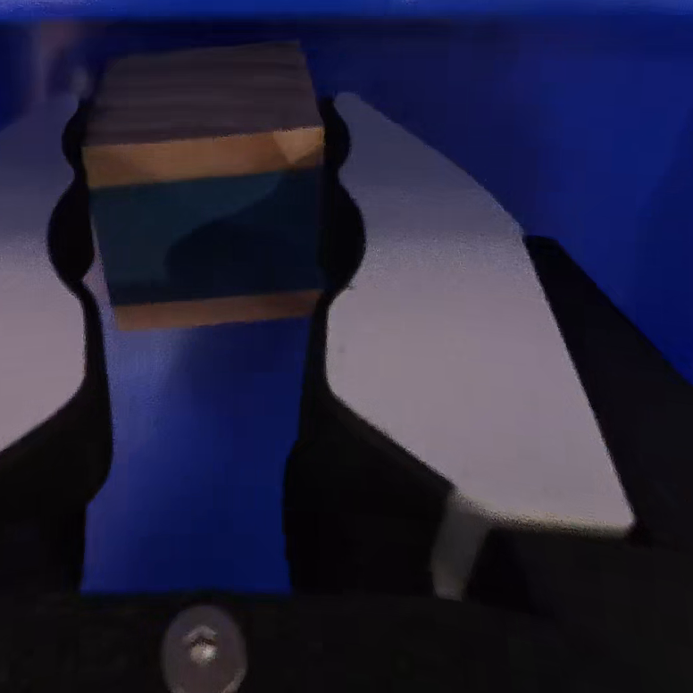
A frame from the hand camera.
Checking: how far is the spot at pixel (486,335) from my camera right now (inches)?
3.3 inches.
What's the camera depth reading for the spot at pixel (528,69) (inches)?
6.2 inches.
is the spot at pixel (386,453) closer than 6 inches to the camera
(yes/no)
Yes.
How far is the spot at pixel (167,392) from where the picture was taken (inches)?
7.9 inches.
checking depth order, the spot at pixel (200,396) or the spot at pixel (458,258) nearer the camera?
The spot at pixel (458,258).
